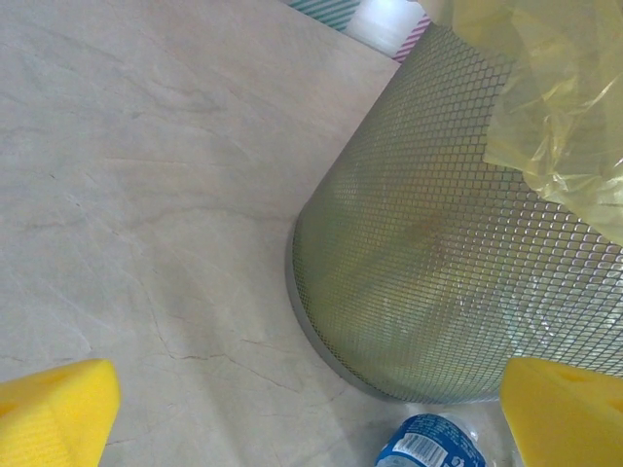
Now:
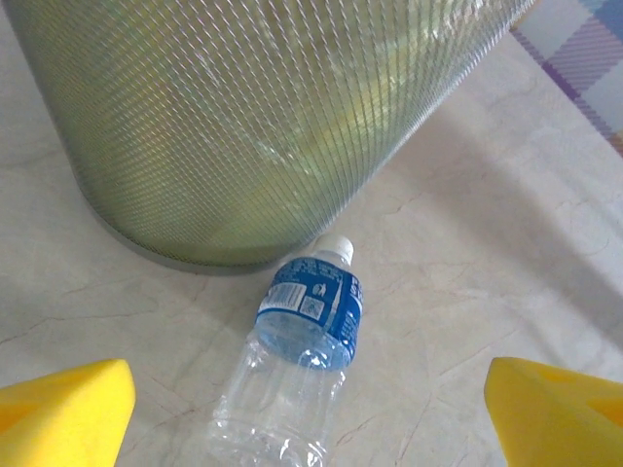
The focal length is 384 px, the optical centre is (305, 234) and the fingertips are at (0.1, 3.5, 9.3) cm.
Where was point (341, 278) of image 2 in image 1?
[477, 461]
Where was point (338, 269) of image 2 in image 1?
[476, 451]
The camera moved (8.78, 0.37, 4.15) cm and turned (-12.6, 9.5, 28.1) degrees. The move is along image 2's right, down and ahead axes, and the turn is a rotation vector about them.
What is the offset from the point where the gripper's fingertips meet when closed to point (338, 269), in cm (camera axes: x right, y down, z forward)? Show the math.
Match in image 1: (476, 451)
Lens distortion: small
Without the rotation = (476, 451) rotated by (12.6, -9.5, -28.1) degrees = (449, 268)
Disparity in x = 449 - 338 = 111 px
Pixels from centre = 449 - 305 = 144 px
Depth = (focal length * move right - pixels from centre * move ahead) / disparity = (384 * 8.78 - 144 * 4.15) / 111 = (3371.52 - 597.6) / 111 = 2773.92 / 111 = 25.0 cm
Right of the camera = (x - centre x) * depth / focal length = (338 - 305) * 25.0 / 384 = 2.1 cm
Down from the camera = (y - centre y) * depth / focal length = (269 - 234) * 25.0 / 384 = 2.3 cm
Offset = (right, down, depth) - fingertips = (2.1, 2.3, 25.0) - (0.1, 3.5, 9.3) = (2.0, -1.2, 15.7) cm
If I closed now, would that point be between the fingertips? no
